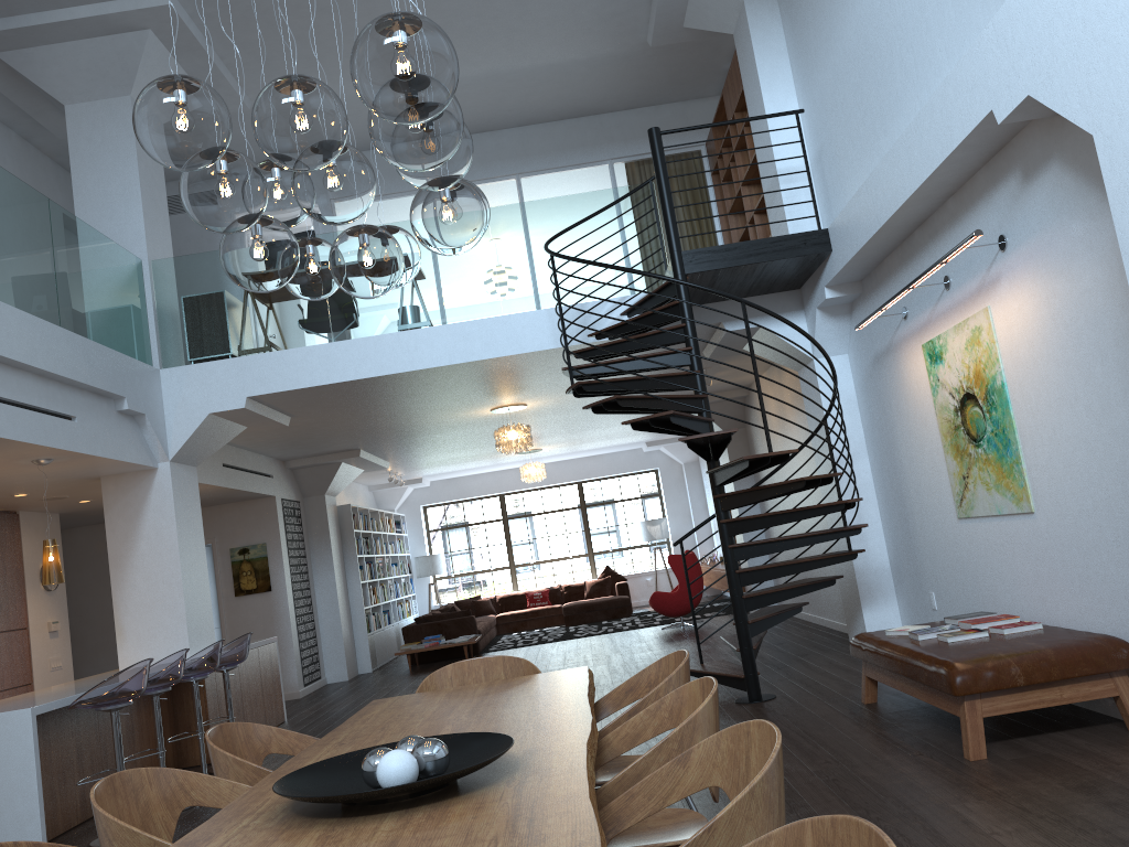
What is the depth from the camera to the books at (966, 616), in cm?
597.1
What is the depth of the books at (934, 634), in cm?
561.1
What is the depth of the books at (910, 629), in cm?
592.7
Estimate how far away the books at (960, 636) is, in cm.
534.9
